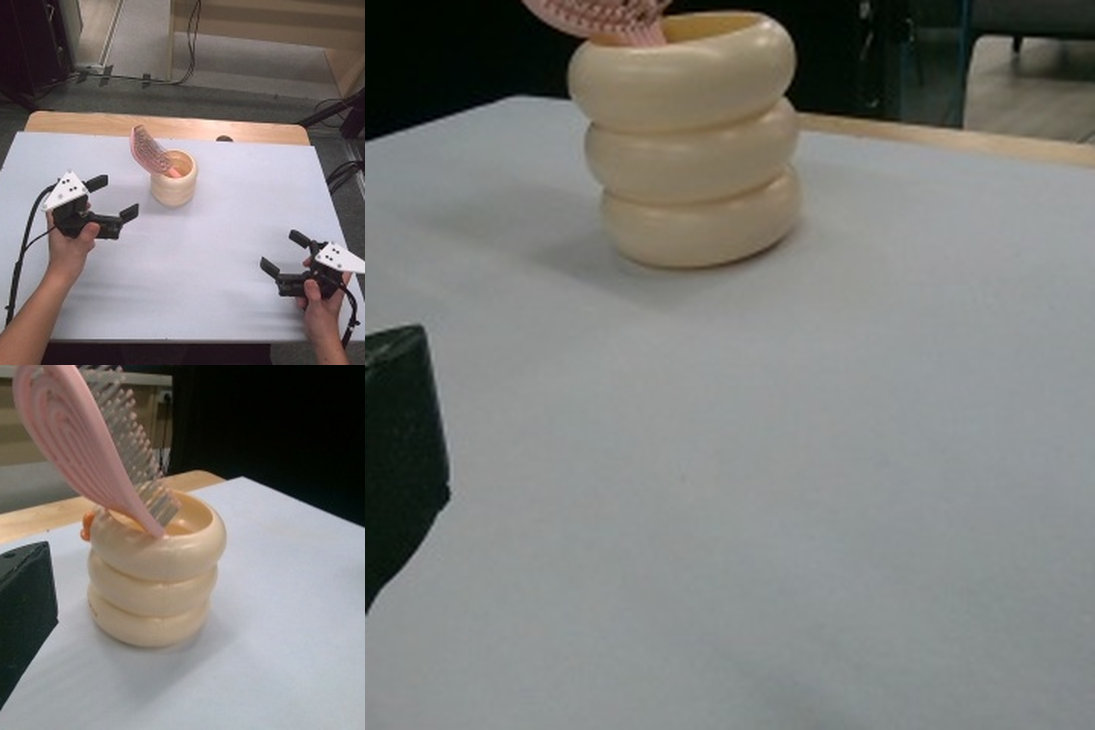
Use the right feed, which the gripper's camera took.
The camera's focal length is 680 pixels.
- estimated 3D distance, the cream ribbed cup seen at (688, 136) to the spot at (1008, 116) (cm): 288
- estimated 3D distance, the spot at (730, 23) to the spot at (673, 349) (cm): 17
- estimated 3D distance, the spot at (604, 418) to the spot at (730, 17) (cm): 21
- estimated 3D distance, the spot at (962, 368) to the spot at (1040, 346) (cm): 3
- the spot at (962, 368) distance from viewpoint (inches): 9
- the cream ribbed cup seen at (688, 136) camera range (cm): 29
